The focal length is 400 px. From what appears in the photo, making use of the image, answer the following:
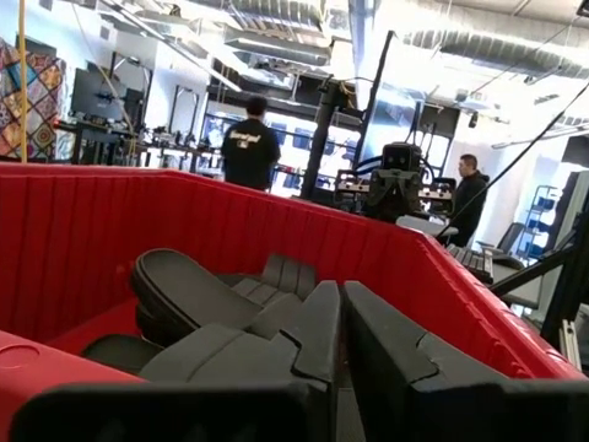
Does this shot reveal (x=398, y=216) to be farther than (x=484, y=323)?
Yes

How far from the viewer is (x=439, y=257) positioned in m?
0.432

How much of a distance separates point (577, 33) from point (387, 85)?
4107 millimetres

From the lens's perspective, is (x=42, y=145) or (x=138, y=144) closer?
(x=138, y=144)

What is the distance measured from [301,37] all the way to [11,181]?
579.5 centimetres

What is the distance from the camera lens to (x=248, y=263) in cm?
60.8

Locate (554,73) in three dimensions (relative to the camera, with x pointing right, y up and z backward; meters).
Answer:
(2.911, 1.658, -4.391)

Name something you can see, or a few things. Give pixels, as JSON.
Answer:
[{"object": "person", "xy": [250, 145]}]

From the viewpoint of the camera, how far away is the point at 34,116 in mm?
5829

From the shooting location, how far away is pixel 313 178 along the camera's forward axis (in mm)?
1329

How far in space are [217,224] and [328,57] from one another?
5471 mm

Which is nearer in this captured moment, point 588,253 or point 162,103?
point 588,253

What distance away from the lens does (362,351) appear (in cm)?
8.4

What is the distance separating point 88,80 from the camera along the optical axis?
13.954 feet

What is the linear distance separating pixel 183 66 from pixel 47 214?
600.2 cm

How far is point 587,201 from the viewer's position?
675 mm

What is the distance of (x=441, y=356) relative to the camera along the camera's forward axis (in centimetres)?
6.4

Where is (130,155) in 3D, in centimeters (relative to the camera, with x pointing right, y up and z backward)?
(-195.4, 78.2, -476.5)
